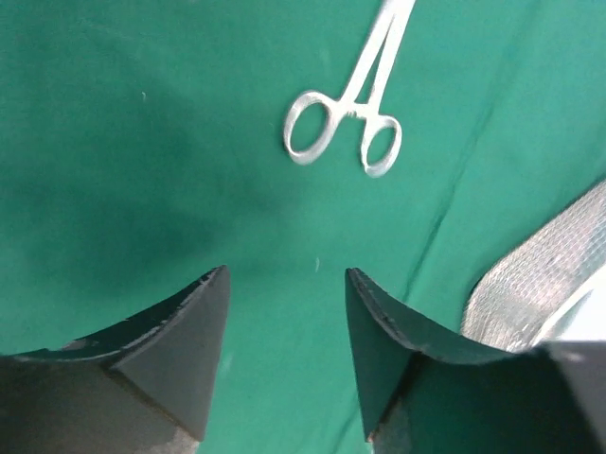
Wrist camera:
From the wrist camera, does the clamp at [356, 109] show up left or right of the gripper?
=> right
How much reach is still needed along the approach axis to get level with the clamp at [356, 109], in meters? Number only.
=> 0.070
